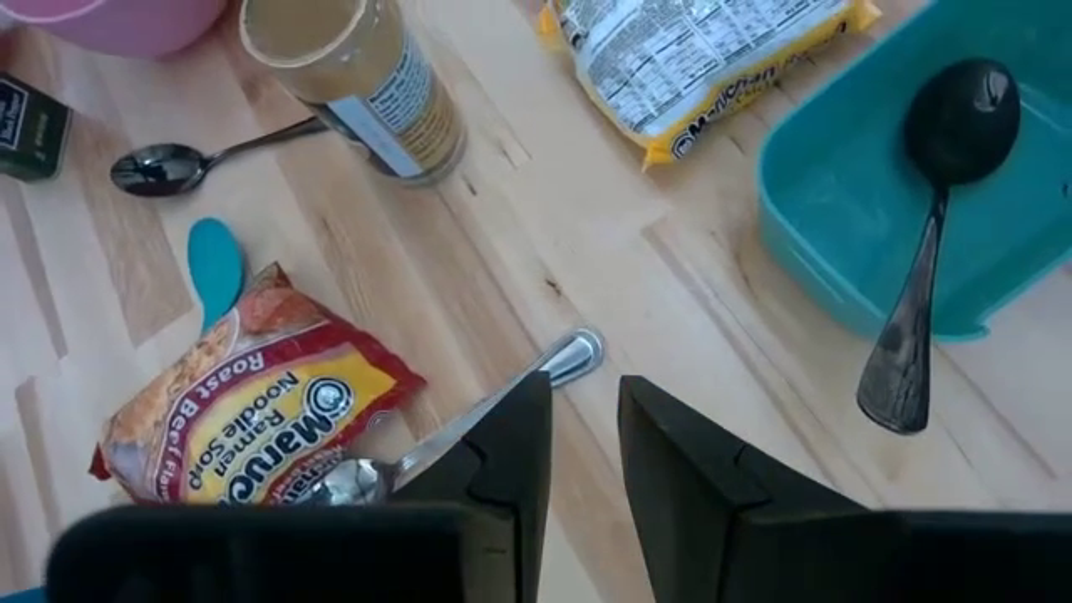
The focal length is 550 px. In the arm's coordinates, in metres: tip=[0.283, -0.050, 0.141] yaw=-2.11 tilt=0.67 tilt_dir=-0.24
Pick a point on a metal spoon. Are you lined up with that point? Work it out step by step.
Metal spoon: at (362, 483)
Where the gripper would land if it went straight down: (634, 432)
Error right in the image: about -0.129 m
Error up in the image: about -0.024 m
Image right, in the arm's axes = (cos(yaw), sin(yaw)) = (cos(-2.11), sin(-2.11)) = (-0.513, -0.858)
Image up, in the arm's axes = (-sin(yaw), cos(yaw)) = (0.858, -0.513)
Move = error right * image right + error up * image up = -0.129 * (-0.513, -0.858) + (-0.024) * (0.858, -0.513) = (0.046, 0.123) m
Goal = tip + move = (0.283, -0.050) + (0.046, 0.123) = (0.329, 0.073) m
Distance to move = sqrt(0.046^2 + 0.123^2) = 0.131 m
Lined up (within 0.02 m)? 0.131 >= 0.02, so no
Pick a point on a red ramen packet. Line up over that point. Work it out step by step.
Red ramen packet: at (237, 429)
Where the gripper would land if it went straight down: (634, 432)
Error right in the image: about -0.174 m
Error up in the image: about -0.001 m
Image right, in the arm's axes = (cos(yaw), sin(yaw)) = (cos(-2.11), sin(-2.11)) = (-0.513, -0.858)
Image up, in the arm's axes = (-sin(yaw), cos(yaw)) = (0.858, -0.513)
Move = error right * image right + error up * image up = -0.174 * (-0.513, -0.858) + (-0.001) * (0.858, -0.513) = (0.088, 0.150) m
Goal = tip + move = (0.283, -0.050) + (0.088, 0.150) = (0.371, 0.100) m
Distance to move = sqrt(0.088^2 + 0.150^2) = 0.174 m
Lined up already (within 0.02 m)? 0.174 >= 0.02, so no
